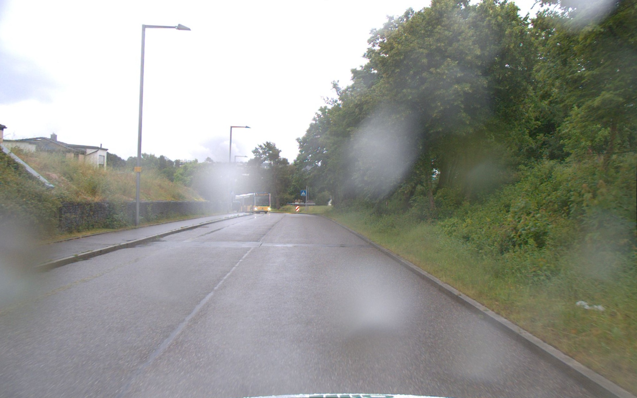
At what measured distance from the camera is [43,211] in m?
14.6

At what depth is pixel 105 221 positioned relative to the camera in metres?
19.8

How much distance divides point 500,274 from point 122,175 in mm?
21964

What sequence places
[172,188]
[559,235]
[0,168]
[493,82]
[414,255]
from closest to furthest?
[559,235] → [414,255] → [0,168] → [493,82] → [172,188]

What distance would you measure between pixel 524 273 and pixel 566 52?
493 cm

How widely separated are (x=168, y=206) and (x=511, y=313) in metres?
25.9

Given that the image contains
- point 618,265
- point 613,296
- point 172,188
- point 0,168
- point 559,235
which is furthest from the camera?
point 172,188

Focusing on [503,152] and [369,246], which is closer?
[369,246]

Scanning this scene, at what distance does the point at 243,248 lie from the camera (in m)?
14.9

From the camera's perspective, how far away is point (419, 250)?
42.5ft

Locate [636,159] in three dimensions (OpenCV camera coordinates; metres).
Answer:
(6.76, -0.75, 11.59)

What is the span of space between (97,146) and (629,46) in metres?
59.7

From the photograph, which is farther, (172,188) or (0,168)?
(172,188)

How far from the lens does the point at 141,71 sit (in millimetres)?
22571

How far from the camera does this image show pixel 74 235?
52.3 feet

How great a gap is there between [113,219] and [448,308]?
16400 mm

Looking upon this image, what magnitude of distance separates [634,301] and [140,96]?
20.6m

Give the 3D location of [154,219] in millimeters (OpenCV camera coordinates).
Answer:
(-8136, 1082, 25669)

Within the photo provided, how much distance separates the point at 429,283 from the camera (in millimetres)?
9265

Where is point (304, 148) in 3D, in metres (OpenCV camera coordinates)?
(-2.31, -5.31, 63.02)

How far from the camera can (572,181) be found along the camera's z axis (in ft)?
40.3

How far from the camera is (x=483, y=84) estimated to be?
19.7 metres
